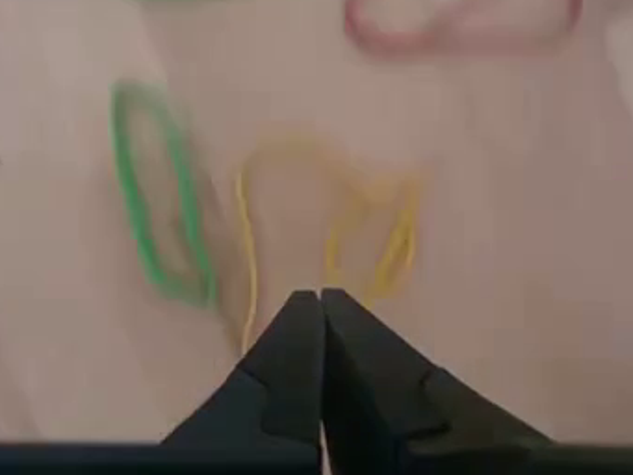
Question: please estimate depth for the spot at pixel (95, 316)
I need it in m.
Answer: Roughly 0.204 m.

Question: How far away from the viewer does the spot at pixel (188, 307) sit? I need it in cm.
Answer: Roughly 20.5 cm.

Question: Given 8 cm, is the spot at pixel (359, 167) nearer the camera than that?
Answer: Nope.

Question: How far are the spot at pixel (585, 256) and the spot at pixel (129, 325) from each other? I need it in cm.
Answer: Roughly 15.7 cm.

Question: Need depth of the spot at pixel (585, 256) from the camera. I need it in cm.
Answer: Roughly 21.2 cm.

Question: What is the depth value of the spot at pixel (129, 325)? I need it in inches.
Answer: Roughly 8.1 in.

